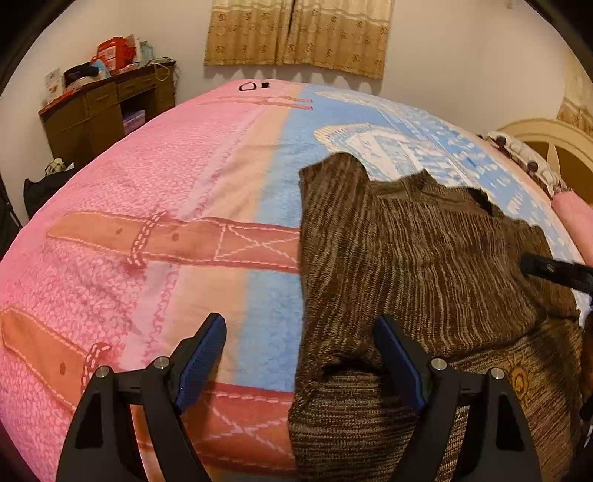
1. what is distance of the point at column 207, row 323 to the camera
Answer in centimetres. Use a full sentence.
The distance from the camera to the point at column 207, row 323 is 9.6cm.
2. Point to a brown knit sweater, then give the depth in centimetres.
column 426, row 259, 15.4cm
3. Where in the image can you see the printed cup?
This photo doesn't show any printed cup.
